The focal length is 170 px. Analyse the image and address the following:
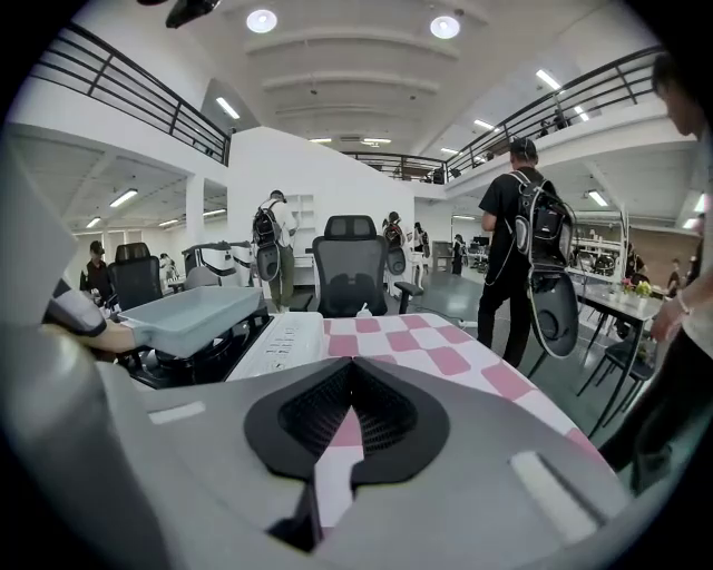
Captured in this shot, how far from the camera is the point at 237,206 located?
2.99 metres

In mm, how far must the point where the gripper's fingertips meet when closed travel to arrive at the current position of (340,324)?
363

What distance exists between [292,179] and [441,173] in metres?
4.63

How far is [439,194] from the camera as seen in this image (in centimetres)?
451.2

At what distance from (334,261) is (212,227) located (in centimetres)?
643.8

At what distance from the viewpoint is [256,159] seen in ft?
9.29

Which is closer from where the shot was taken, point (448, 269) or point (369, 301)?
point (369, 301)

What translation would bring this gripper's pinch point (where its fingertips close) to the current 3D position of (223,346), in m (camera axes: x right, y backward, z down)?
(-0.191, -0.103, 0.050)

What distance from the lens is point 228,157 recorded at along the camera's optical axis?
284.7 cm

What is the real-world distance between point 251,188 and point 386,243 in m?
3.36

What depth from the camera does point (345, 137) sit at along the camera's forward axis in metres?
6.06

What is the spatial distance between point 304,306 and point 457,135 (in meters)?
7.97

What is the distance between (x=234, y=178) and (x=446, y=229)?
666.3 cm

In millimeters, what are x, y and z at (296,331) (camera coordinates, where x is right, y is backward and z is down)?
(-93, -262, 85)

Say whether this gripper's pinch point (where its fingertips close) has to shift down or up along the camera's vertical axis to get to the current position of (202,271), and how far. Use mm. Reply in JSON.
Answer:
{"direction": "up", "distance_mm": 168}

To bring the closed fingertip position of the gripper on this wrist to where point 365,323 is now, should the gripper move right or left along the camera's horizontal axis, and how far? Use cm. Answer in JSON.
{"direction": "right", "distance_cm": 4.2}

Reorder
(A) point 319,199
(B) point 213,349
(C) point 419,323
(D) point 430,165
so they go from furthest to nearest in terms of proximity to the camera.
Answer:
(D) point 430,165 > (A) point 319,199 > (C) point 419,323 > (B) point 213,349

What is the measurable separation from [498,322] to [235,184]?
17.455ft

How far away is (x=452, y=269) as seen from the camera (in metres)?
5.86

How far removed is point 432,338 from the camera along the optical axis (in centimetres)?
36.2

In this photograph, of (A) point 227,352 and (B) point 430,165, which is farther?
(B) point 430,165

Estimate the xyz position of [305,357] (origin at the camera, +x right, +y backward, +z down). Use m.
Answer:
(-0.061, -0.200, 0.100)

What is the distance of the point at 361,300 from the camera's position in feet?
3.78

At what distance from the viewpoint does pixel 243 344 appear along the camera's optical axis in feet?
0.73

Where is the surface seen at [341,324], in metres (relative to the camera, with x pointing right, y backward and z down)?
(-0.034, -0.460, 0.126)

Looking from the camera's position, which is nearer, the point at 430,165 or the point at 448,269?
the point at 430,165

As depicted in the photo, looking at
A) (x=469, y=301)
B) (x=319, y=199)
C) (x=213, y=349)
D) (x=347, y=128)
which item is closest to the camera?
(x=213, y=349)
